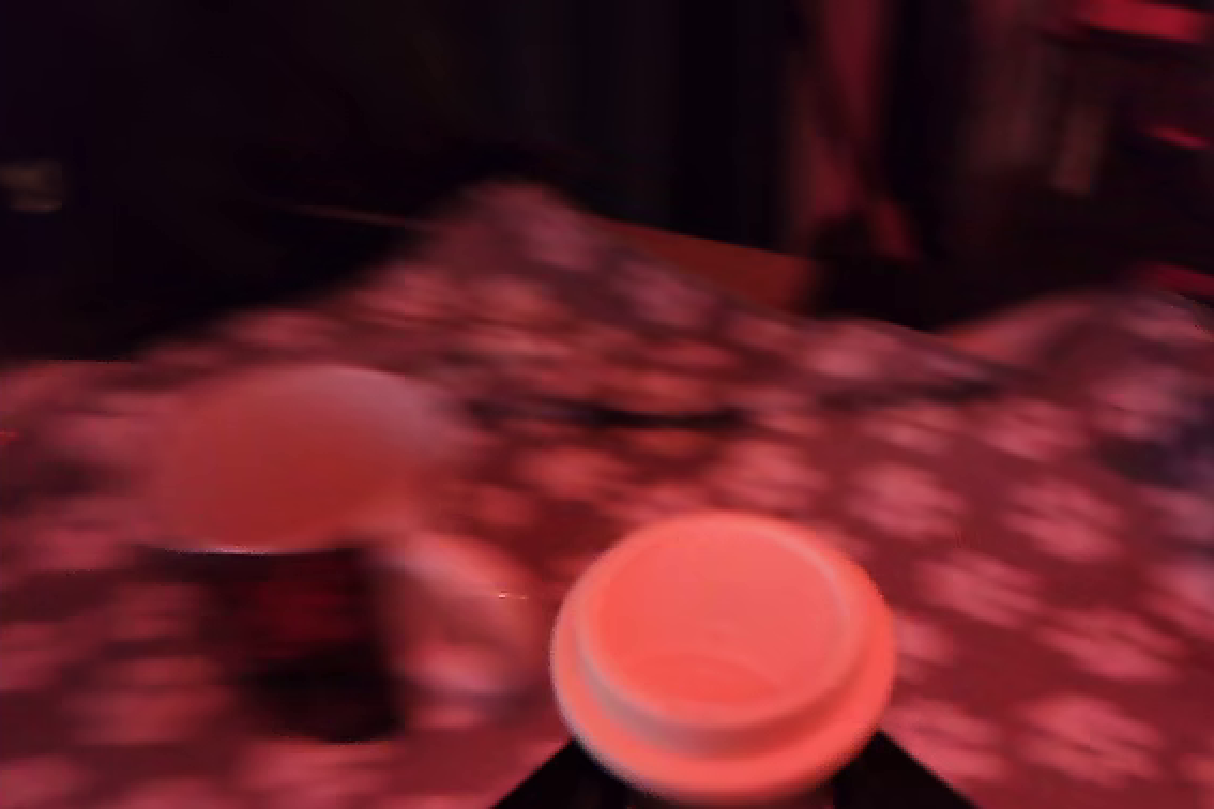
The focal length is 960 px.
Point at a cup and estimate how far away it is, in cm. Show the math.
Location: (724, 651)
Edges: (614, 771), (870, 581)
Size in pixels = √((870 - 614)² + (771 - 581)²) = 319 px
Real size ≈ 3.4 cm
Distance = focal length · real size / size in pixels = 960 · 3.4 / 319 = 10.2 cm
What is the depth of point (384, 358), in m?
0.371
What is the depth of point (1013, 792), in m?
0.264
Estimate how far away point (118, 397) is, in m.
0.333
